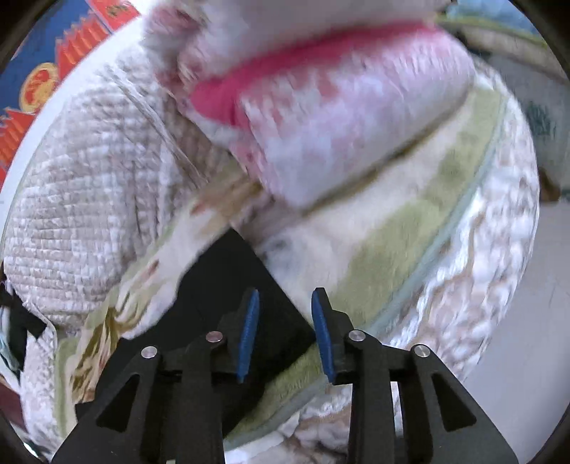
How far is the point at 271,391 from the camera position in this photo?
152 millimetres

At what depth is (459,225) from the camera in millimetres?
150

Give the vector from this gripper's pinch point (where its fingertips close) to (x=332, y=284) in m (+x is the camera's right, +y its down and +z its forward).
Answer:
(0.041, 0.002, 0.053)

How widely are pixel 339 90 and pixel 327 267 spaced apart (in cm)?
15.8

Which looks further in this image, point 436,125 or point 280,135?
point 436,125

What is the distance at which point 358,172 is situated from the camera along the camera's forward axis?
0.703 ft

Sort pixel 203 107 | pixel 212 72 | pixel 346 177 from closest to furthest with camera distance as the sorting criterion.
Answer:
pixel 346 177
pixel 212 72
pixel 203 107

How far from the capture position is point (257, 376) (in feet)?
0.51

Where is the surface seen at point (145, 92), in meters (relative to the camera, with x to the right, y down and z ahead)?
(-0.321, -0.342, 0.349)

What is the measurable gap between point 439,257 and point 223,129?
0.44 m

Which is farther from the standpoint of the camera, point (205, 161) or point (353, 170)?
point (205, 161)

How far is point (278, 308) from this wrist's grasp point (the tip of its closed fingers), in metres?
0.06

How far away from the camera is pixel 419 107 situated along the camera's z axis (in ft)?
0.55

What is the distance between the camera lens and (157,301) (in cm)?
31.8

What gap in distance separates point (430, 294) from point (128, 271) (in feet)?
2.01

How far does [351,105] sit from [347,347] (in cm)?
18.1

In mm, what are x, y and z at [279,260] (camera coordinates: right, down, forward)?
(-4, 22, 233)

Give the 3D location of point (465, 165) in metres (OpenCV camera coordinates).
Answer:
(0.196, -0.080, 0.165)

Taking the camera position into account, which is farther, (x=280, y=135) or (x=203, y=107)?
(x=203, y=107)

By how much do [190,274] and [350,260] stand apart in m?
0.18

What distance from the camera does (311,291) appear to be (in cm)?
19.1

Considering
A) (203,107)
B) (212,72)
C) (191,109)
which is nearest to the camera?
(212,72)

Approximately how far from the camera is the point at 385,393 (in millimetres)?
48

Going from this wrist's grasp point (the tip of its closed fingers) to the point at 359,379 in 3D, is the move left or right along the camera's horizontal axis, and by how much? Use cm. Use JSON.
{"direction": "right", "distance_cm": 2.3}

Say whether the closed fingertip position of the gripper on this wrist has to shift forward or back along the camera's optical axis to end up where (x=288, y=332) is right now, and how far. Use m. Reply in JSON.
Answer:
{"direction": "forward", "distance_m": 0.040}

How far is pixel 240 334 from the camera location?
0.08 meters
